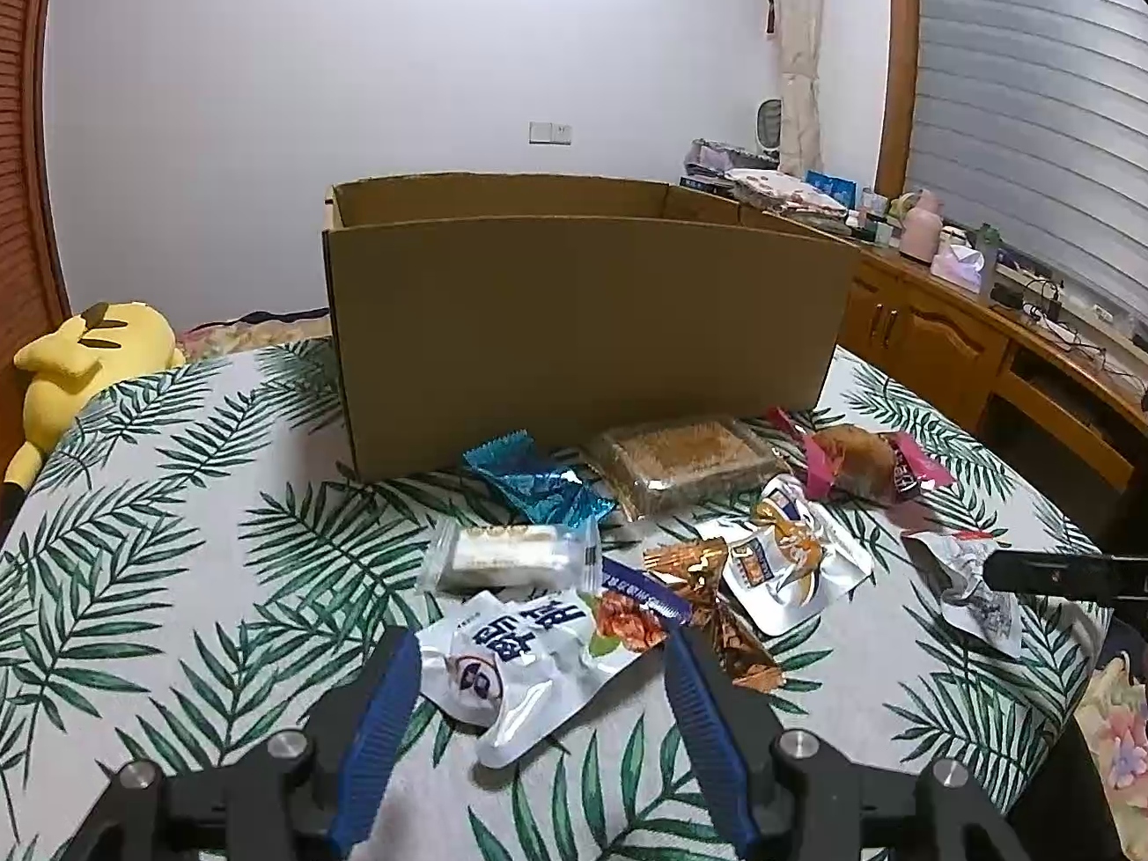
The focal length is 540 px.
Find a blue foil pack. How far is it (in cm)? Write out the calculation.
Location: (537, 482)
Opposite edges: (515, 509), (557, 461)
Size in the image = √((557 - 515)² + (509 - 461)²) = 64 px
Real size ≈ 2.9 cm
Distance = focal length · real size / size in the image = 540 · 2.9 / 64 = 24.5 cm
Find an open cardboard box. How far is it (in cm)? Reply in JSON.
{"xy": [585, 337], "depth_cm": 24.6}
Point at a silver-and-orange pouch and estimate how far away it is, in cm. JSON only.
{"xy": [792, 562], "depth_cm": 21.2}
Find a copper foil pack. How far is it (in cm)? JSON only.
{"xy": [713, 601], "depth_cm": 17.8}
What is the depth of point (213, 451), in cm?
27.0
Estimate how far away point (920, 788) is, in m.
0.061
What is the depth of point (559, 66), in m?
1.558
